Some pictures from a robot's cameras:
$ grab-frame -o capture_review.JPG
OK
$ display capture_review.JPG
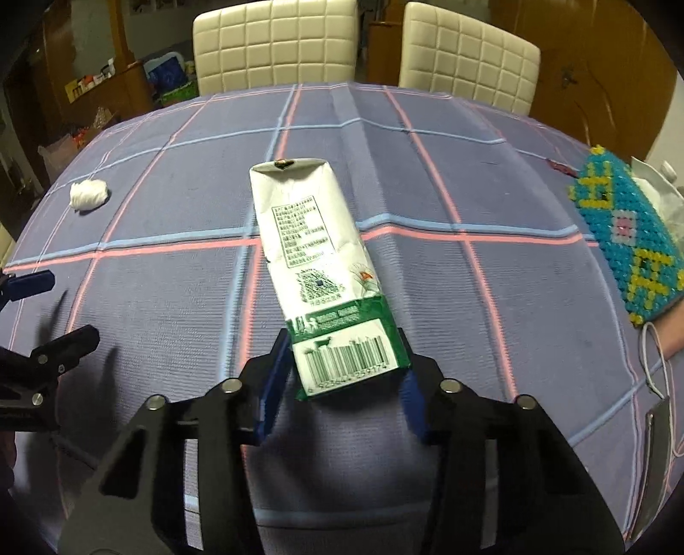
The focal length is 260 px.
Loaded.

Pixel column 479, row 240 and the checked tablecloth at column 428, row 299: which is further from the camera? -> Pixel column 479, row 240
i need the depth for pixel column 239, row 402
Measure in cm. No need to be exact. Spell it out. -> Seven centimetres
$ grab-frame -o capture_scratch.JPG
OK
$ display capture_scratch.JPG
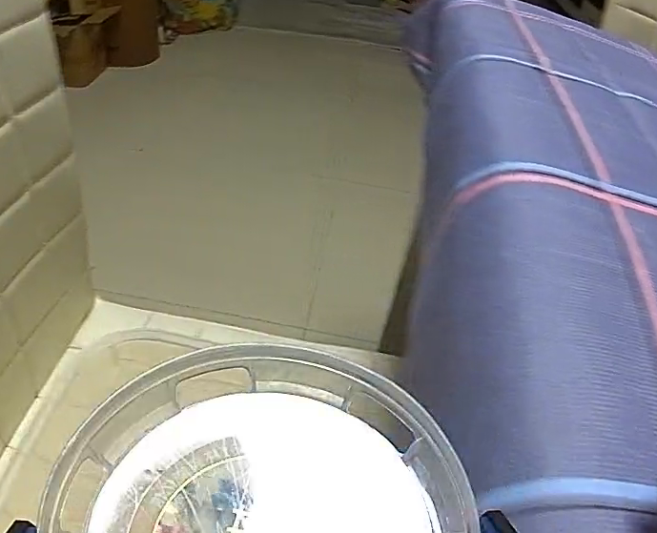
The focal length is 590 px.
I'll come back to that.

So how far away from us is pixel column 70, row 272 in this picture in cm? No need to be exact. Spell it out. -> Fifty-one centimetres
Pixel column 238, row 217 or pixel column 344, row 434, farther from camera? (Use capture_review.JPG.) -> Pixel column 238, row 217
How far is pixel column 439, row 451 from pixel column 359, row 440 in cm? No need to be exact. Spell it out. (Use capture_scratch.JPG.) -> Two centimetres
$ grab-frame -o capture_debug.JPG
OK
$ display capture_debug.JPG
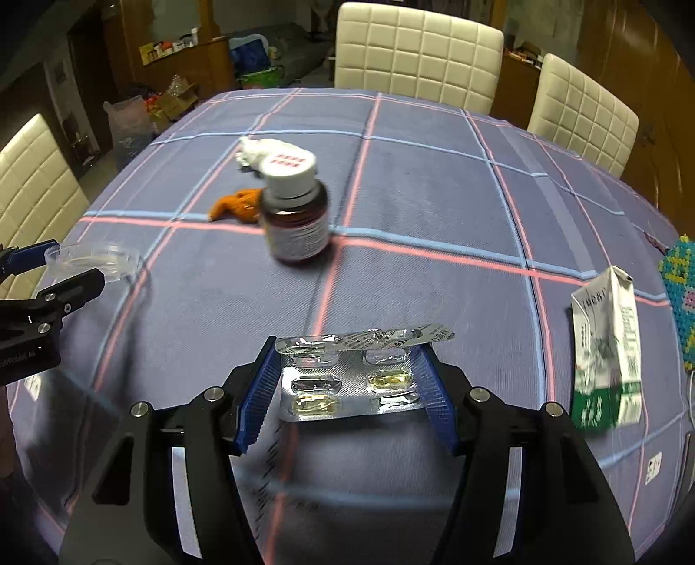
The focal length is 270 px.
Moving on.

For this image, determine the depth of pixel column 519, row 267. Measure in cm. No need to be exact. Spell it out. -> Nineteen centimetres
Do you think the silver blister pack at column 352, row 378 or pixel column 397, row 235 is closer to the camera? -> The silver blister pack at column 352, row 378
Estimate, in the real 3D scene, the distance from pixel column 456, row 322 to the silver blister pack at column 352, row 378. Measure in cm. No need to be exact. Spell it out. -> Eight centimetres
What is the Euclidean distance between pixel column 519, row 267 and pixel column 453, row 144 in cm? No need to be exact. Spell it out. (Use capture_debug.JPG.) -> Twenty centimetres
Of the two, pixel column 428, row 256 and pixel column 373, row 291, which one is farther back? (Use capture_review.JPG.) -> Pixel column 428, row 256
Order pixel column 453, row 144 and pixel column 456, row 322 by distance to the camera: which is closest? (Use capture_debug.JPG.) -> Pixel column 456, row 322
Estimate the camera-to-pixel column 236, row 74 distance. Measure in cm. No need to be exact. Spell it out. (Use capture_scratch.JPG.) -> Two hundred fourteen centimetres
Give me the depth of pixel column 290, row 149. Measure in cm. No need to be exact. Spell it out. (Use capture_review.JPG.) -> Twenty-three centimetres
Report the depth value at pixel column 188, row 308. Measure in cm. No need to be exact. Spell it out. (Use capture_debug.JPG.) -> Sixteen centimetres
